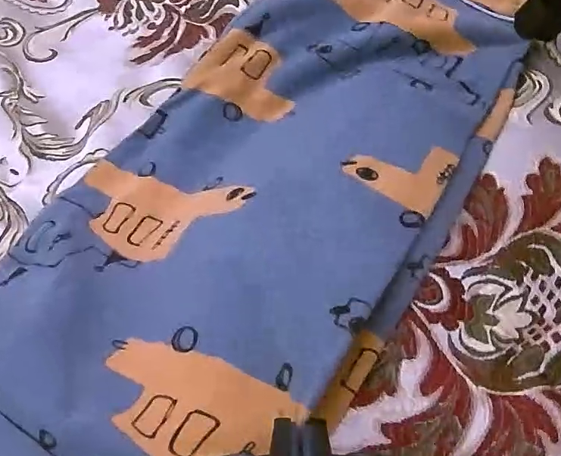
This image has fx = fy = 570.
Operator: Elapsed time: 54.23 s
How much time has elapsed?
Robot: 54.23 s
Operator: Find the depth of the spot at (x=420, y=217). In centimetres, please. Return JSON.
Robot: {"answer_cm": 21.8}
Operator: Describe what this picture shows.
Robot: A folded blue garment or cloth printed with orange vehicle-like shapes lies on a pale fabric with red and green floral patterns, with dark gripper tips at the bottom edge.
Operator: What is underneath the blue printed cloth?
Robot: The blue cloth is lying on a pale fabric with a floral pattern.
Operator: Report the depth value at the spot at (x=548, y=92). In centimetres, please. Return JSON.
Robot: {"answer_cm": 26.4}
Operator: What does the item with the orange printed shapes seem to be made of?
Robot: It seems to be made of soft fabric.
